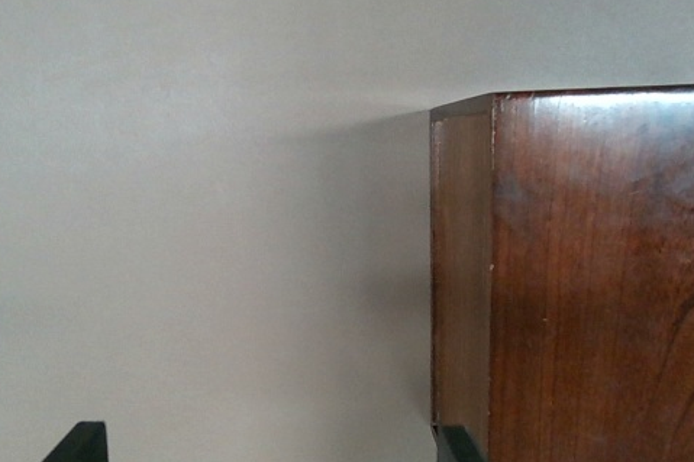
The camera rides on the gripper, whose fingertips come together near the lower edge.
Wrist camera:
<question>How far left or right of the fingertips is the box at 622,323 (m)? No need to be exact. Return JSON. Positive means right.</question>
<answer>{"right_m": 0.22}</answer>
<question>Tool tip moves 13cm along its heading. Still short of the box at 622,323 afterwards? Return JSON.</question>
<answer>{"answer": true}</answer>
